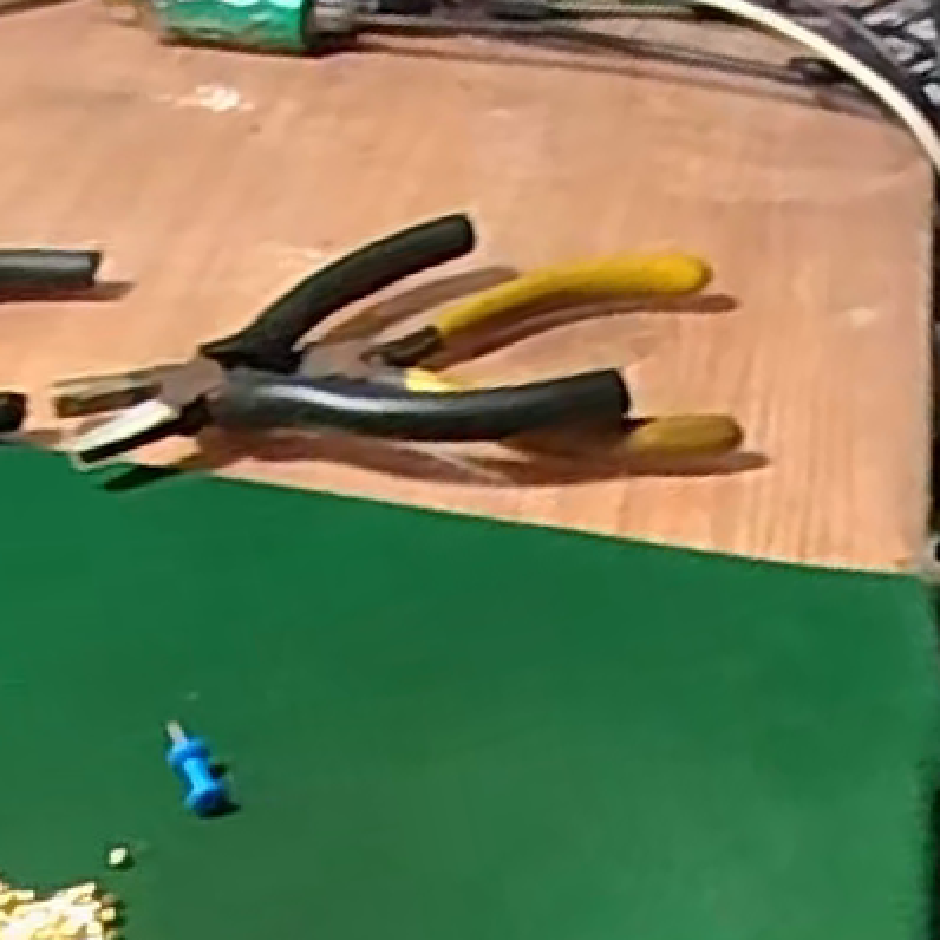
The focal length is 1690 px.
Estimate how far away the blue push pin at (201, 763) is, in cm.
31.8
